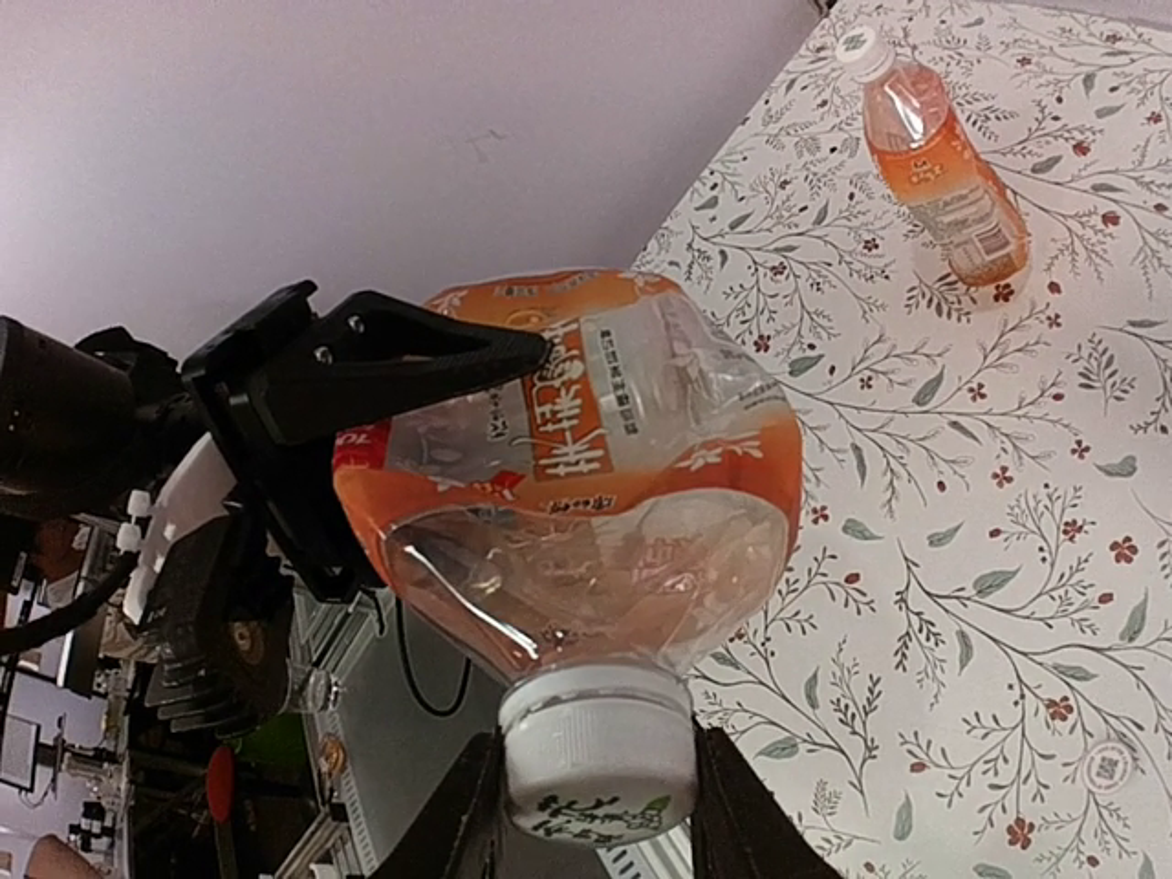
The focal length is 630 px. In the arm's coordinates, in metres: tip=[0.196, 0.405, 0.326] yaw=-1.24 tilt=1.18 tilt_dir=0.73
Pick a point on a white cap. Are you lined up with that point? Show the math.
White cap: at (599, 740)
Spot straight below the gripper: (597, 755)
Gap right in the picture: about 0.014 m
Gap up in the picture: about 0.001 m
Picture right, in the arm's axes = (cos(yaw), sin(yaw)) = (cos(-1.24), sin(-1.24)) = (0.325, -0.946)
Picture up, in the arm's axes = (-sin(yaw), cos(yaw)) = (0.946, 0.325)
Move = gap right * picture right + gap up * picture up = 0.014 * (0.325, -0.946) + 0.001 * (0.946, 0.325) = (0.005, -0.013) m
Target = tip + move = (0.196, 0.405) + (0.005, -0.013) = (0.201, 0.392) m
Distance to move = sqrt(0.005^2 + (-0.013)^2) = 0.014 m
Lined up (within 0.02 m)? 0.014 < 0.02, so yes
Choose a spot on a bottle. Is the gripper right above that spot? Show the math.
Bottle: at (929, 163)
Spot straight below the gripper: (597, 755)
Gap right in the picture: about 0.101 m
Gap up in the picture: about 0.277 m
Picture right, in the arm's axes = (cos(yaw), sin(yaw)) = (cos(-1.24), sin(-1.24)) = (0.325, -0.946)
Picture up, in the arm's axes = (-sin(yaw), cos(yaw)) = (0.946, 0.325)
Move = gap right * picture right + gap up * picture up = 0.101 * (0.325, -0.946) + 0.277 * (0.946, 0.325) = (0.295, -0.006) m
Target = tip + move = (0.196, 0.405) + (0.295, -0.006) = (0.491, 0.399) m
Distance to move = sqrt(0.295^2 + (-0.006)^2) = 0.295 m
Lined up (within 0.02 m)? 0.295 >= 0.02, so no
